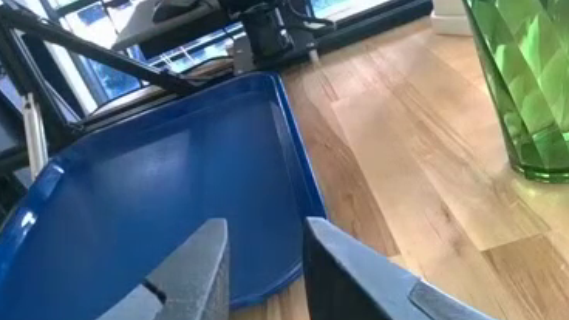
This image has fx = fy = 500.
Q: Which one's further back, the spot at pixel [382, 200] or the spot at pixel [486, 303]?
A: The farther one is the spot at pixel [382, 200].
Q: How distant is the spot at pixel [486, 303] from the spot at pixel [521, 118]?
A: Around 128 millimeters, point to point.
Q: How far away does the spot at pixel [441, 245] sit from the point where this was shot?
A: That's 347 millimeters.
Q: The spot at pixel [175, 95] — depth?
A: That's 790 millimeters.
Q: Estimate the real-world distance between the spot at pixel [441, 245] and the spot at pixel [175, 95].
A: Looks like 547 millimeters.
Q: What distance is the spot at pixel [88, 221] from the camera at?
A: Around 545 millimeters.
Q: Estimate the distance from the camera to the spot at pixel [521, 118].
A: It's about 351 millimeters away.
Q: What's the distance between the spot at pixel [88, 221] and the spot at pixel [382, 200]?
A: I'd say 328 millimeters.
